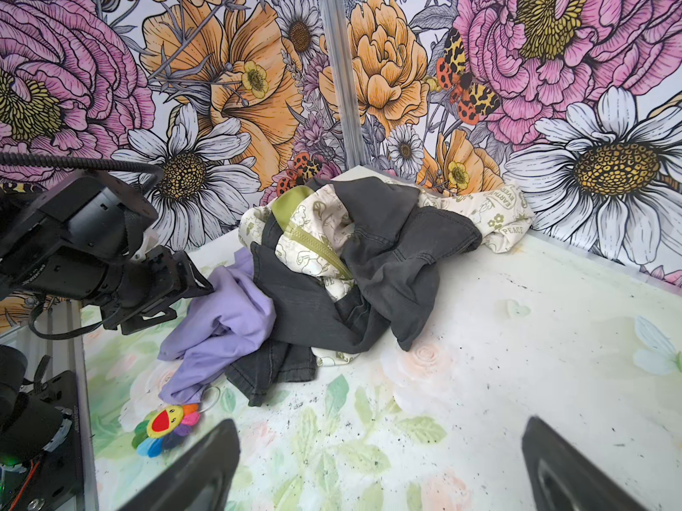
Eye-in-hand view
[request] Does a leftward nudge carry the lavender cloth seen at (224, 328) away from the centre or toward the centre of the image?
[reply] Away from the centre
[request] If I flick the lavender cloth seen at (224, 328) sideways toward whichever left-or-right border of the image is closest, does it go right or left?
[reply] Left
